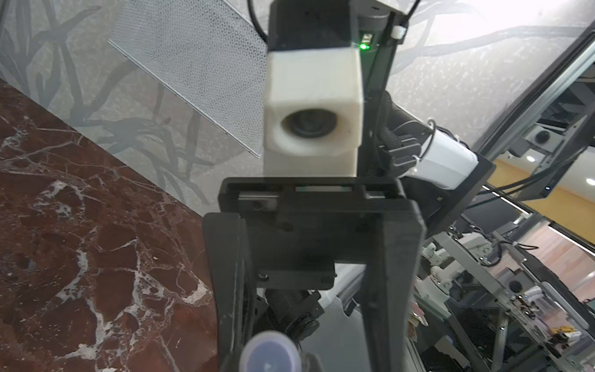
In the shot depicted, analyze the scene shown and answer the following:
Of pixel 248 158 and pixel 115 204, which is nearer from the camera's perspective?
pixel 115 204

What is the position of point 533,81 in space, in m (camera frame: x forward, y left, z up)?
(0.694, -0.499, 0.205)

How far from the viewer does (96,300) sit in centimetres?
37.3

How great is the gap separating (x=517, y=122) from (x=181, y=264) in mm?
744

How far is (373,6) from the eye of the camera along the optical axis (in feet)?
0.608

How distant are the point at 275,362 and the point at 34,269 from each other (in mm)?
429

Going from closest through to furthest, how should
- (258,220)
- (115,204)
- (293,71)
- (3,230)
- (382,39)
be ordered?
(293,71), (258,220), (382,39), (3,230), (115,204)

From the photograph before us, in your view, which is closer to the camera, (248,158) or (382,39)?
(382,39)

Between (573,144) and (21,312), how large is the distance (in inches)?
34.27

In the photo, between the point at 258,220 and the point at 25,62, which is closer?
the point at 258,220

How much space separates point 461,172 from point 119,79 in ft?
2.300

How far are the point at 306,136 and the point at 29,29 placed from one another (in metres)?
0.837

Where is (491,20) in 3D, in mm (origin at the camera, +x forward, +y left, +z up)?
(654, -386, 311)

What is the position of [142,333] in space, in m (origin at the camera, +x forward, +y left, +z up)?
(0.381, 0.212, -0.188)

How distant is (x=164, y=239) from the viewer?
55.1cm

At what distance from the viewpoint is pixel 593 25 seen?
0.658 metres

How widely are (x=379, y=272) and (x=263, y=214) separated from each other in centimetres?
6.2

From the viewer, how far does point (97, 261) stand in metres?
0.417

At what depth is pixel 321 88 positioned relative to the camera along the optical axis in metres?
0.093

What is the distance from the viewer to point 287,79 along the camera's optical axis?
0.310ft

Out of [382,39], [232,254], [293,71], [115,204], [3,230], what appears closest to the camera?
[293,71]

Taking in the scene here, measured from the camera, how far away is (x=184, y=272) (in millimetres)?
518

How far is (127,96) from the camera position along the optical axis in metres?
0.673
